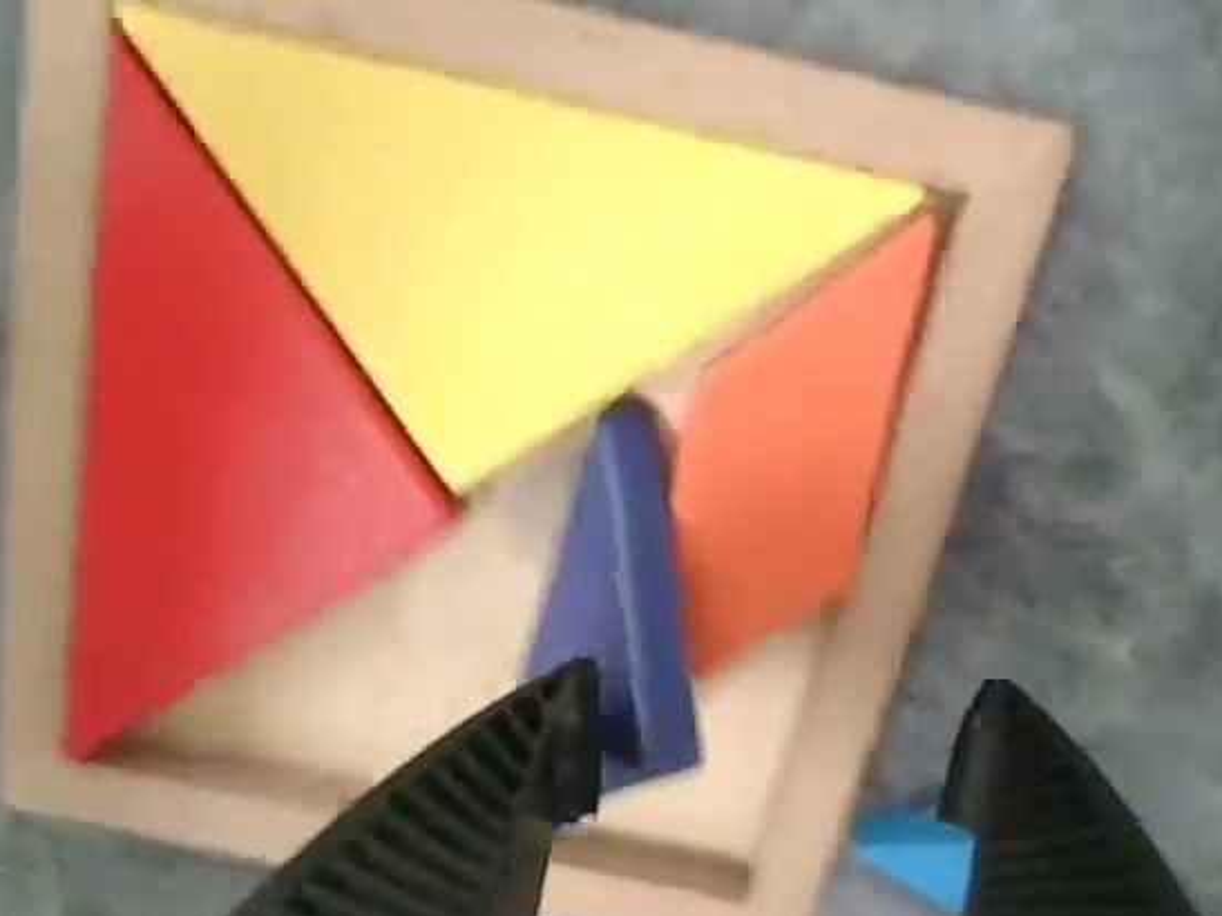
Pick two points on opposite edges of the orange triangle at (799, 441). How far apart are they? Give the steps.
Real size ≈ 2.8 cm
Opposite edges: (683, 412), (888, 464)
Size in the image = √((888 − 683)² + (464 − 412)²) = 211 px
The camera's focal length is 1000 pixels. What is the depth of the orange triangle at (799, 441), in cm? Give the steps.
Distance = focal length × real size ÷ size in the image = 1000 × 2.8 ÷ 211 = 13.3 cm
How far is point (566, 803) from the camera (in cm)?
11.2
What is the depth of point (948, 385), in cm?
12.5
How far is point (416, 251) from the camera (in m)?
0.124
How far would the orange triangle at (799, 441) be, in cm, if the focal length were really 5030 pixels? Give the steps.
Distance = focal length × real size ÷ size in the image = 5030 × 2.8 ÷ 211 = 66.7 cm
